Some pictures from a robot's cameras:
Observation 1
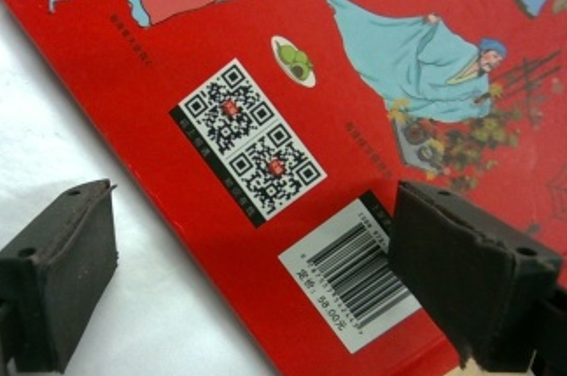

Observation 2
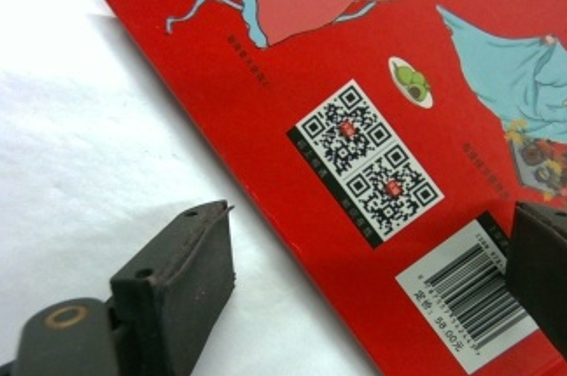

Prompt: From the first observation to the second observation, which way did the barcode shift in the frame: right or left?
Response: Right.

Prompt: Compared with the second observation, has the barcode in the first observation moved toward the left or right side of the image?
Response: Left.

